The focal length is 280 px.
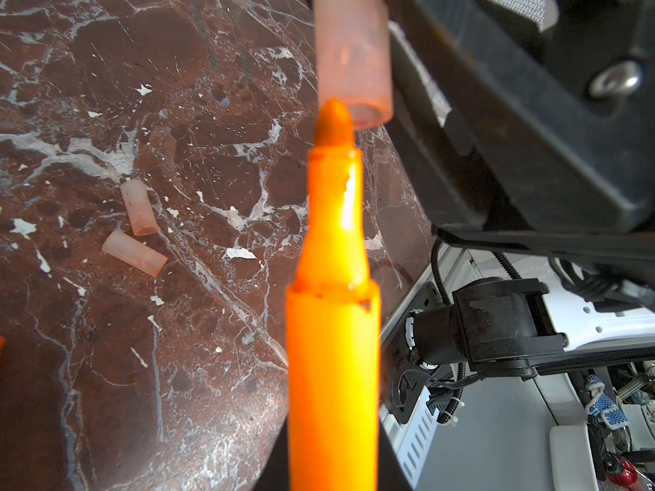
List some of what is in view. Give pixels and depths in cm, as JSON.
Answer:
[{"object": "pen cap", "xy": [353, 60], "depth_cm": 5.4}, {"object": "orange pen", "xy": [334, 297], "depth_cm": 4.2}]

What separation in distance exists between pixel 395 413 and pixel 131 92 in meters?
0.38

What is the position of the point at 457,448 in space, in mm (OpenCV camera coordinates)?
(32, 47, 68)

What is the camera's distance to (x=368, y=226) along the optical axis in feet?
1.29

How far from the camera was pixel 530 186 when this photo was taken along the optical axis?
60mm

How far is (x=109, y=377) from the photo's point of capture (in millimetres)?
170

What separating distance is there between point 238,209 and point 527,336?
0.29 metres

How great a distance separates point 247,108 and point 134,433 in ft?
0.97

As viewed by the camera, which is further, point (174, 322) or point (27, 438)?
point (174, 322)

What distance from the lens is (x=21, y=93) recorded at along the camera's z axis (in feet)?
0.62

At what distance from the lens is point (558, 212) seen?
0.06m

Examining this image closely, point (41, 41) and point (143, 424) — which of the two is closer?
point (143, 424)

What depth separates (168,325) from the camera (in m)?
0.20

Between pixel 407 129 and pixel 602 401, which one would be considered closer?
pixel 407 129

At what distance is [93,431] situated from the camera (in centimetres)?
15.8

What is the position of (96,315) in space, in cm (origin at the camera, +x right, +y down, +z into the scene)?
(-14.4, 4.1, 17.6)

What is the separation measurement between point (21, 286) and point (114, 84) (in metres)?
0.16

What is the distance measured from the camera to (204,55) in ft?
1.00
